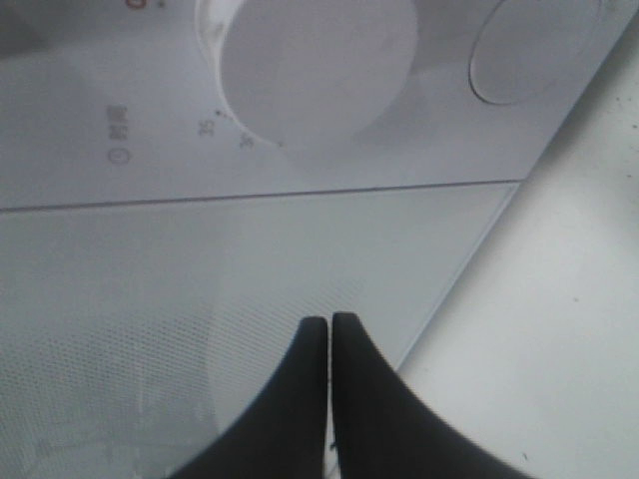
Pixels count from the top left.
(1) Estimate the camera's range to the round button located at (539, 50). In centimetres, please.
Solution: 11.0cm
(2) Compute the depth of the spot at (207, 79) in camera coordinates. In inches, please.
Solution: 3.6in
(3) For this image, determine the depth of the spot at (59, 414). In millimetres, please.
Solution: 160mm
